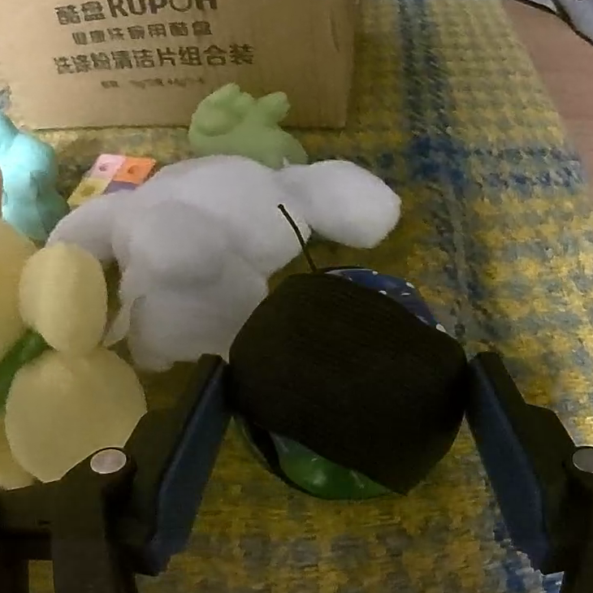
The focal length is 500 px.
Out of the white plush at [197, 242] and the black round plush toy, which is closer in?
The black round plush toy.
how long the black round plush toy is?
5.5 cm.
